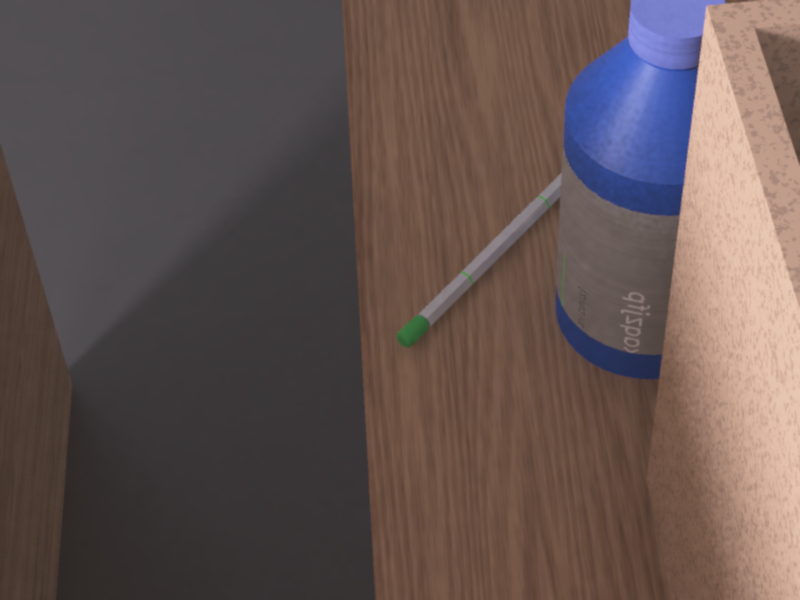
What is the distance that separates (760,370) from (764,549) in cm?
4.8

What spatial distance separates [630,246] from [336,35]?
1.408 meters

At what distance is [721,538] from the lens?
50.4cm

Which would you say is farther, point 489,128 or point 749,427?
point 489,128

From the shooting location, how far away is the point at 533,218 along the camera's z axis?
27.64 inches

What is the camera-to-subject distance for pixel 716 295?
1.573 ft

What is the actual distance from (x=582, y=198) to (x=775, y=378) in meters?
0.191

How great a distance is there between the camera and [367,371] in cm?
66.3

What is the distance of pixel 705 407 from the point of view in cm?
50.9

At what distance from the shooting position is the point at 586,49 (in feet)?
2.529

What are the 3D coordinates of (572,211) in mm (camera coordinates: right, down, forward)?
(60, -31, 615)

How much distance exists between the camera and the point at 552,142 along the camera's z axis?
2.413ft

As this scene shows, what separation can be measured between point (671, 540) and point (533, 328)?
0.117m

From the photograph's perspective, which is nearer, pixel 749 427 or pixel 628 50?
pixel 749 427

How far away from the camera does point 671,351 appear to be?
555 mm

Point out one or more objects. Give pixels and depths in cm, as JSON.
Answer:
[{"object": "pencil", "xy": [478, 266], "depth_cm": 68.5}]

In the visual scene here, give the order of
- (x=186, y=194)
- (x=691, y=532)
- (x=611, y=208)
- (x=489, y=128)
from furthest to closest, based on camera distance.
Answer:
(x=186, y=194)
(x=489, y=128)
(x=611, y=208)
(x=691, y=532)

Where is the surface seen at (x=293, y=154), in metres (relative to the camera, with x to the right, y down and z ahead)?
(-0.112, -0.153, 1.859)
